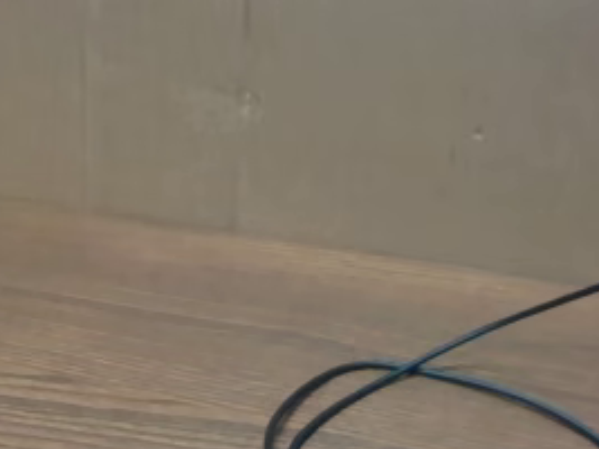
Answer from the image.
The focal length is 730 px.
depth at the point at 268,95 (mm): 616
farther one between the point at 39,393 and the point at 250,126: point at 250,126
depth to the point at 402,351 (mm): 498
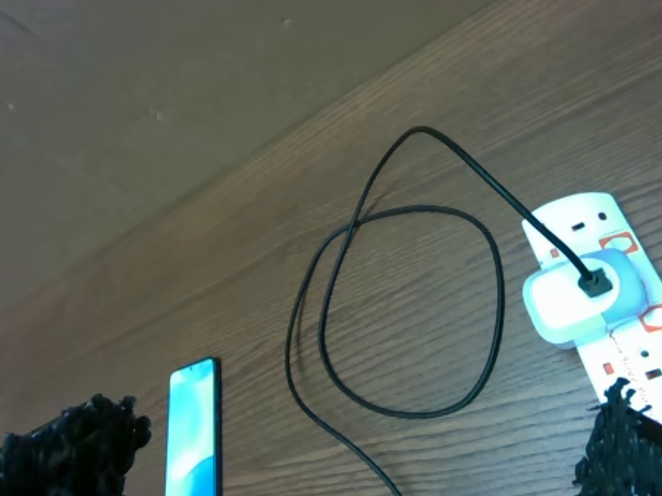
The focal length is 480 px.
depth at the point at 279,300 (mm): 517
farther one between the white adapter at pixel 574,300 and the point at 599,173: point at 599,173
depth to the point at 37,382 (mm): 780
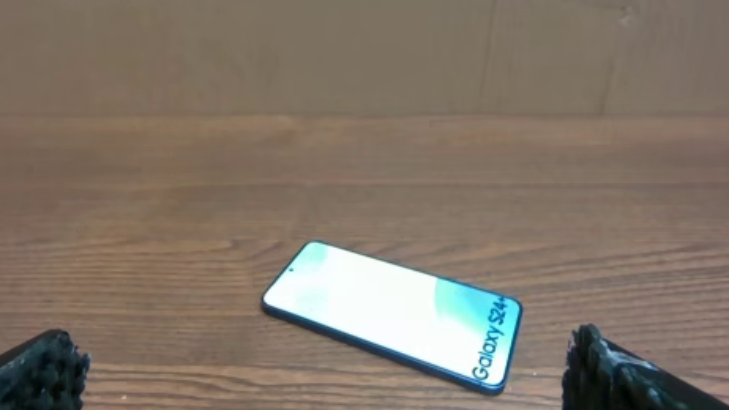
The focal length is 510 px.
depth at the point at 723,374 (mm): 311
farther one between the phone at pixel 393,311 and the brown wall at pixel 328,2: brown wall
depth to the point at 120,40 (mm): 565
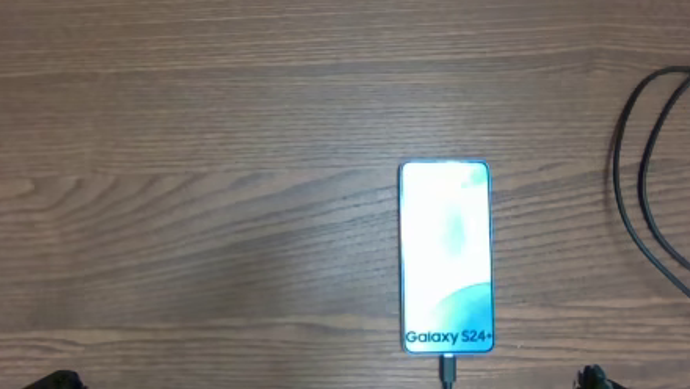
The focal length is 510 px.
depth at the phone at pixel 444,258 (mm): 414
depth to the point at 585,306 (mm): 426
